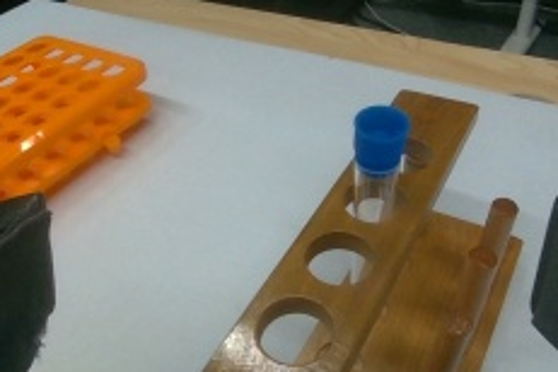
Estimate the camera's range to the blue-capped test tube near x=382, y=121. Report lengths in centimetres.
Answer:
16.2 centimetres
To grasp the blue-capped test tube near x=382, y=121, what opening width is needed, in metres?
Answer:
0.013 metres
